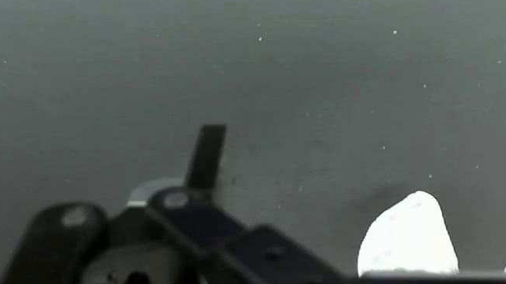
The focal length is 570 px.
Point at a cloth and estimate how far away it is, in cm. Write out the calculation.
Pixel: (412, 236)
Endpoints: (366, 234), (448, 232)
Size in pixels = √((448 - 366)² + (234 - 232)²) = 82 px
True size ≈ 6.6 cm
Distance from the camera = focal length · true size / size in pixels = 570 · 6.6 / 82 = 45.9 cm
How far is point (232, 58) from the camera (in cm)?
51.8
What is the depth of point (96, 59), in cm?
51.9
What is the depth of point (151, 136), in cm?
54.4
